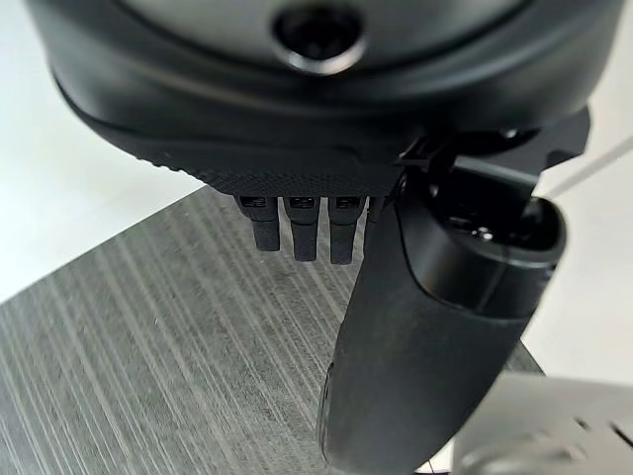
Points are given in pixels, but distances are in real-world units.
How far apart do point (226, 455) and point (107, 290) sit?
372mm

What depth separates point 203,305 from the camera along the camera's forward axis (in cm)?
55.4

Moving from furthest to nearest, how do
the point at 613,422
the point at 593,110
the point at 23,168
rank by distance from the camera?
the point at 23,168
the point at 593,110
the point at 613,422

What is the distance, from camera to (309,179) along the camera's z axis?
0.248 feet

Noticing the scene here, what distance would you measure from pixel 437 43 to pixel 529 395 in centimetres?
13.7

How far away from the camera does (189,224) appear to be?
583 millimetres

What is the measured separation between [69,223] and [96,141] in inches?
7.66

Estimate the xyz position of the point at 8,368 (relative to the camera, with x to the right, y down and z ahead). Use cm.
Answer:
(-60.1, 22.1, 54.2)

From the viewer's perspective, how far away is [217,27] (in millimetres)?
44

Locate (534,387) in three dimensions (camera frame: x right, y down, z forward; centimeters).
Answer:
(8.6, 5.8, 12.7)

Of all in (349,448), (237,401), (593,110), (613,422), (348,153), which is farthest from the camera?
(237,401)

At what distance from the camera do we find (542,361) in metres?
0.516

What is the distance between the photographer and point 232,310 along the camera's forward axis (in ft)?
1.804

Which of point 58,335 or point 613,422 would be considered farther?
point 58,335

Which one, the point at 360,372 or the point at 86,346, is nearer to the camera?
the point at 360,372

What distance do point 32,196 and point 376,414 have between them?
1.927ft

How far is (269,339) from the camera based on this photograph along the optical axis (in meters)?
0.538

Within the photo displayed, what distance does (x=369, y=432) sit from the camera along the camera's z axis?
78 mm

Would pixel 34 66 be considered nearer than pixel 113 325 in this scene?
Yes

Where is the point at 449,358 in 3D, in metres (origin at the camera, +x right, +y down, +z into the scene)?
(0.023, 0.022, 0.059)

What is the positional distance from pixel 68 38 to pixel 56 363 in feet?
2.365

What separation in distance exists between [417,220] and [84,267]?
2.368 feet

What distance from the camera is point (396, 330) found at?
0.199 feet
